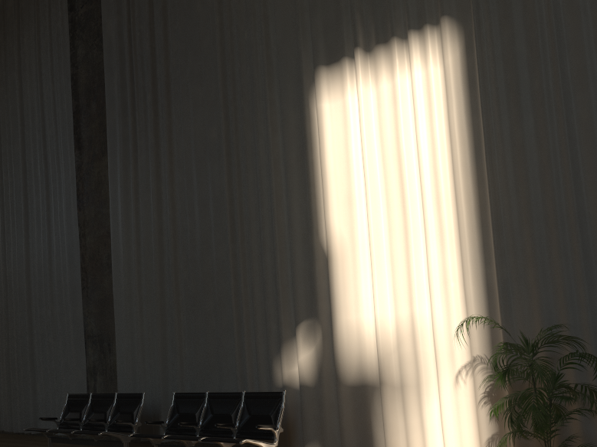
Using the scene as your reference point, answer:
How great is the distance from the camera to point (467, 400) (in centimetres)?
637

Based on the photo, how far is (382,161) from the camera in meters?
7.31

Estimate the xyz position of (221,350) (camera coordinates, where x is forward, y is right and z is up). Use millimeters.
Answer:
(8569, -1000, -1635)

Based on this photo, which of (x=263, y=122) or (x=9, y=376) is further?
(x=9, y=376)

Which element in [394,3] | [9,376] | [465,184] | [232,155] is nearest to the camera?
[465,184]

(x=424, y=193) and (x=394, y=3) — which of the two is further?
(x=394, y=3)

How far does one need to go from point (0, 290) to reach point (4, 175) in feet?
7.02

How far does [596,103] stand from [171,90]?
583 cm

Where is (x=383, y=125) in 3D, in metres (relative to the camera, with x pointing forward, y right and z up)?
(7.29, 0.90, 1.02)

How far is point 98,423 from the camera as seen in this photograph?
871 centimetres

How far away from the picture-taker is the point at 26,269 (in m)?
11.8

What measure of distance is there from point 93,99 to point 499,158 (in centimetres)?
724

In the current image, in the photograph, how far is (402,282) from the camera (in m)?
6.96

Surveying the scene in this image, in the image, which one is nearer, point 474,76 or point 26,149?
point 474,76

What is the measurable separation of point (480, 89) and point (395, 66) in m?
1.07

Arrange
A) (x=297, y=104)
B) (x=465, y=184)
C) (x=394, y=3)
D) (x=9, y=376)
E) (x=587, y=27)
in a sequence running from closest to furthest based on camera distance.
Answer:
(x=587, y=27), (x=465, y=184), (x=394, y=3), (x=297, y=104), (x=9, y=376)

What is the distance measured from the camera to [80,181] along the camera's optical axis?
37.1 ft

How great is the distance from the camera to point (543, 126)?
242 inches

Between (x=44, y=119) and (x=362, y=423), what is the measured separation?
26.4 feet

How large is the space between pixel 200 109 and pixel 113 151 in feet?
6.61

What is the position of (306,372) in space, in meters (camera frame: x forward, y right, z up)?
(7.62, 0.09, -1.71)

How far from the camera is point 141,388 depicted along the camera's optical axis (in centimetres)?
950

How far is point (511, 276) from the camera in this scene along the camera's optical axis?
20.5 ft
